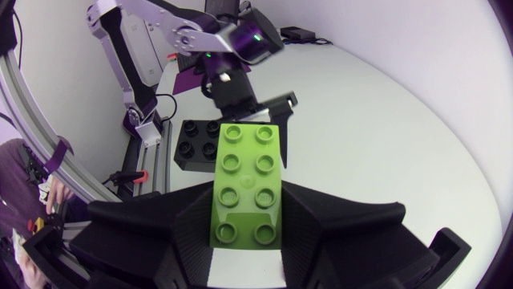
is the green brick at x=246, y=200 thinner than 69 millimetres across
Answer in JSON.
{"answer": true}

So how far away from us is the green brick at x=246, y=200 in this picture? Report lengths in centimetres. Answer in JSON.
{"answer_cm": 8.3}

